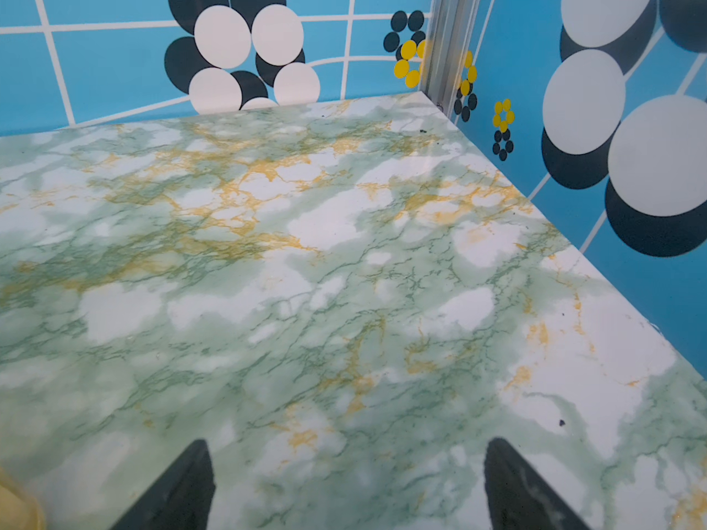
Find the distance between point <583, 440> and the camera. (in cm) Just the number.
19.6
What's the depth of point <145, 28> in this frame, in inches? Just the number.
13.8
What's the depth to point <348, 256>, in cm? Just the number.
26.4
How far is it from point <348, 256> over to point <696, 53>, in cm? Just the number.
26.1
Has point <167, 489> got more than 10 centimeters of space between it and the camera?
No
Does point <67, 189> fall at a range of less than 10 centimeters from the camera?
No
